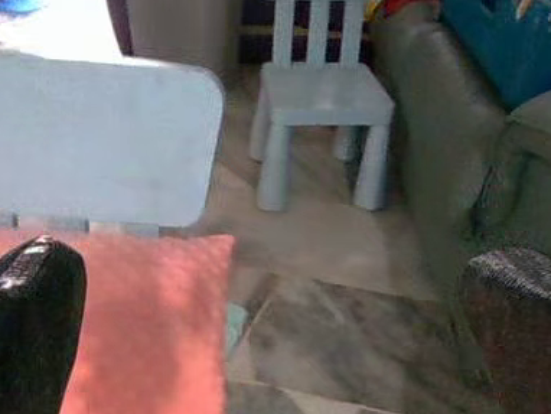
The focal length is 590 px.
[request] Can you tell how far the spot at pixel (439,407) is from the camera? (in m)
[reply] 1.052 meters
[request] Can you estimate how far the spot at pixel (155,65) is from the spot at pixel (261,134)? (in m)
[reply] 1.002 meters
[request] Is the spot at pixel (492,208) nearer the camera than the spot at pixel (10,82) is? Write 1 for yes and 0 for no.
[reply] 0
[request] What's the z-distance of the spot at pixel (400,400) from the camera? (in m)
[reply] 1.057 meters
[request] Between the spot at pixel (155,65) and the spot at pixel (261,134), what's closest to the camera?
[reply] the spot at pixel (155,65)
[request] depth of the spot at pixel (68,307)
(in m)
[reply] 0.092 meters
